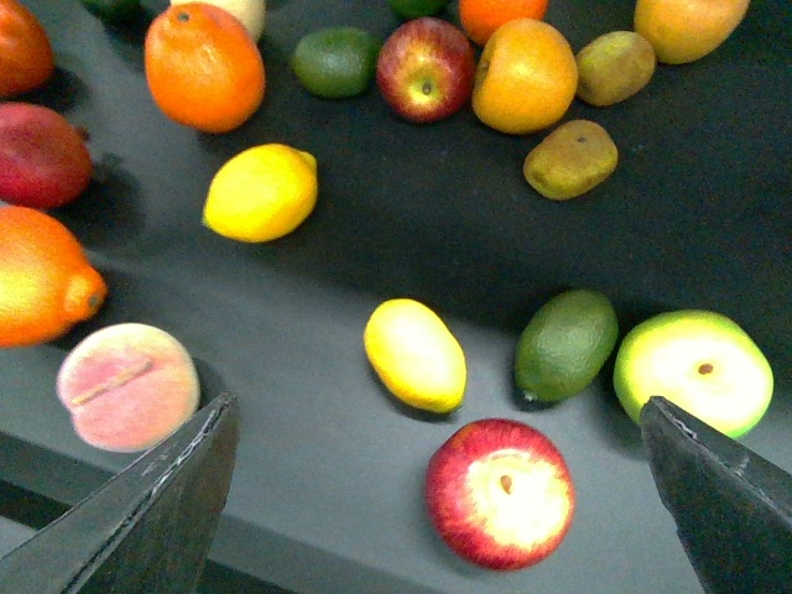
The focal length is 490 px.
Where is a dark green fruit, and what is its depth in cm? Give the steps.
Position in the image: (566, 343)
Edges: (528, 400), (599, 293)
Size in pixels = √((599 − 528)² + (400 − 293)²) = 128 px
Physical size ≈ 8.7 cm
Depth = focal length × physical size ÷ size in pixels = 490 × 8.7 ÷ 128 = 33.3 cm
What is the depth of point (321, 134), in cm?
44.0
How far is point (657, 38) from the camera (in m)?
0.426
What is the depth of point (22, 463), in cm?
33.0
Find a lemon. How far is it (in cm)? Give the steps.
Position in the image: (261, 191)
Edges: (213, 180), (315, 206)
Size in pixels = √((315 − 213)² + (206 − 180)²) = 105 px
Physical size ≈ 7.4 cm
Depth = focal length × physical size ÷ size in pixels = 490 × 7.4 ÷ 105 = 34.5 cm
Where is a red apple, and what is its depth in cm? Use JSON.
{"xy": [501, 491], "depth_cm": 26.9}
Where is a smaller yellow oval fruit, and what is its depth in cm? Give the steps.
Position in the image: (415, 354)
Edges: (378, 305), (455, 408)
Size in pixels = √((455 − 378)² + (408 − 305)²) = 129 px
Physical size ≈ 8.6 cm
Depth = focal length × physical size ÷ size in pixels = 490 × 8.6 ÷ 129 = 32.7 cm
